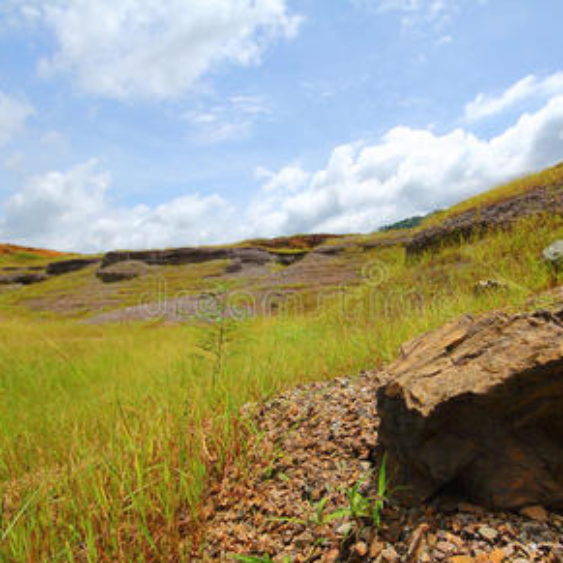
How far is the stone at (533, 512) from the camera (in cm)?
95.3
